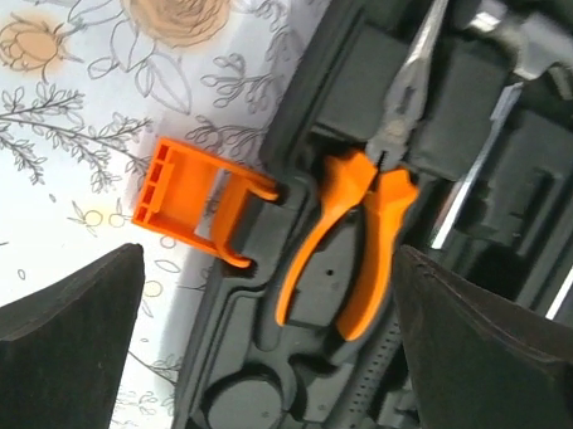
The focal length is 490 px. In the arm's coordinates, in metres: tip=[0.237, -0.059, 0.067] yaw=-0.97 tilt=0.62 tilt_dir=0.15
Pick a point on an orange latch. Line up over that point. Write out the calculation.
Orange latch: at (183, 172)
Where the gripper would land: (240, 219)
Gap right in the image ≈ -0.017 m
Gap up in the image ≈ 0.012 m
Image right, in the arm's axes = (cos(yaw), sin(yaw)) = (cos(-0.97), sin(-0.97)) = (0.565, -0.825)
Image up, in the arm's axes = (-sin(yaw), cos(yaw)) = (0.825, 0.565)
Move = gap right × image right + gap up × image up = -0.017 × (0.565, -0.825) + 0.012 × (0.825, 0.565) = (0.000, 0.021) m
Target = tip + move = (0.237, -0.059) + (0.000, 0.021) = (0.237, -0.038) m
Length of the move = √(0.000² + 0.021²) = 0.021 m
Lined up already (within 0.02 m)? 0.021 ≥ 0.02, so no
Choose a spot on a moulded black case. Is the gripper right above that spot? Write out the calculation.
Moulded black case: at (265, 403)
Where the gripper would land: (240, 219)
Gap right in the image ≈ 0.012 m
Gap up in the image ≈ -0.093 m
Image right, in the arm's axes = (cos(yaw), sin(yaw)) = (cos(-0.97), sin(-0.97)) = (0.565, -0.825)
Image up, in the arm's axes = (-sin(yaw), cos(yaw)) = (0.825, 0.565)
Move = gap right × image right + gap up × image up = 0.012 × (0.565, -0.825) + (-0.093) × (0.825, 0.565) = (-0.070, -0.062) m
Target = tip + move = (0.237, -0.059) + (-0.070, -0.062) = (0.167, -0.121) m
Length of the move = √((-0.070)² + (-0.062)²) = 0.094 m
Lined up (within 0.02 m)? 0.094 ≥ 0.02, so no
